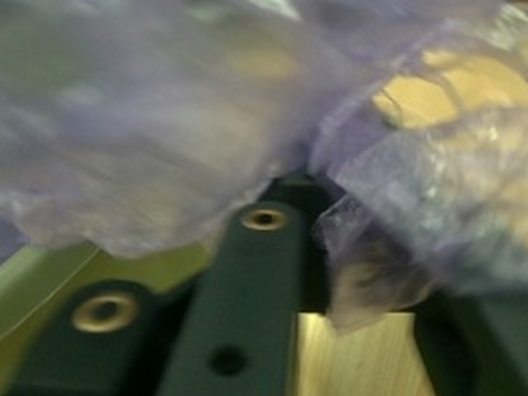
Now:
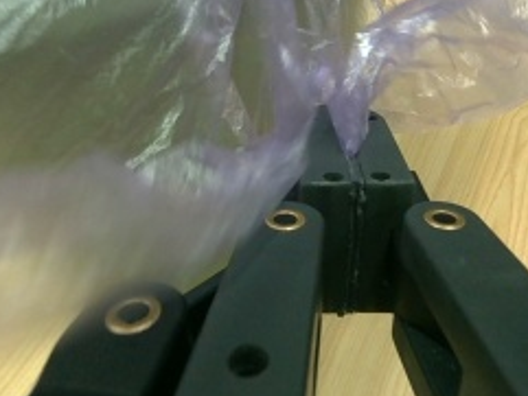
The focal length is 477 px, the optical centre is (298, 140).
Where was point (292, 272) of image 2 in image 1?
on the gripper
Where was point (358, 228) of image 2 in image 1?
moved
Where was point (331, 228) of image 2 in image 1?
on the gripper
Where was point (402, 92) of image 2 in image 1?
hidden
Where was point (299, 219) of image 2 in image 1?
on the gripper
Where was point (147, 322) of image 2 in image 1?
on the gripper
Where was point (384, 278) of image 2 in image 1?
on the gripper
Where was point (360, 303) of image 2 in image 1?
on the gripper
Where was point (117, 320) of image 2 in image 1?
on the gripper
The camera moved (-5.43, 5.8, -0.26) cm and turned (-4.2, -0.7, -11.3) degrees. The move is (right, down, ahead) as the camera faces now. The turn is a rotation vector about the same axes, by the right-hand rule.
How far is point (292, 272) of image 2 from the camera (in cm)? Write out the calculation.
Match in image 1: it moves with the camera, so can't triangulate
Depth ~ 6.4 cm
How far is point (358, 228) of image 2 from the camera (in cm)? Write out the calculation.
Match in image 1: it moved, so can't triangulate
Depth ~ 8.8 cm
